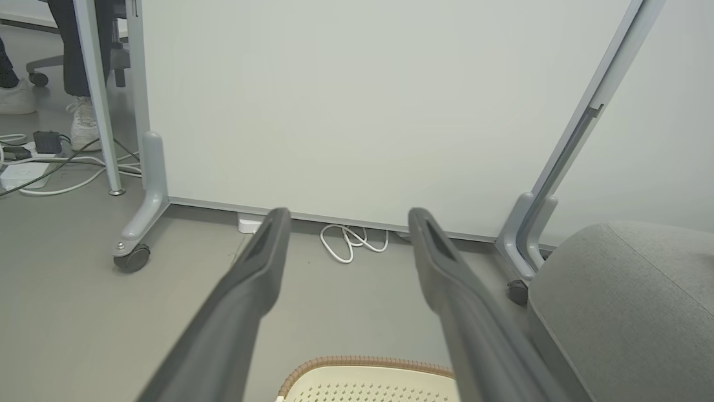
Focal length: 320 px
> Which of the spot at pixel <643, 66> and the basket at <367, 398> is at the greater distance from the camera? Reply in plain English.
Of the two, the spot at pixel <643, 66> and the basket at <367, 398>, the farther is the spot at pixel <643, 66>.
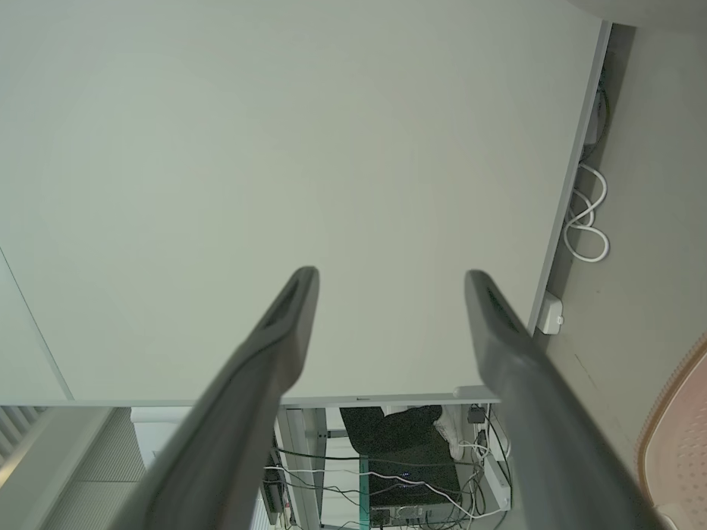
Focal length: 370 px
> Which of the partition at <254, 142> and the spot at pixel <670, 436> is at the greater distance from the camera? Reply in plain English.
Of the two, the partition at <254, 142> and the spot at pixel <670, 436>, the farther is the partition at <254, 142>.
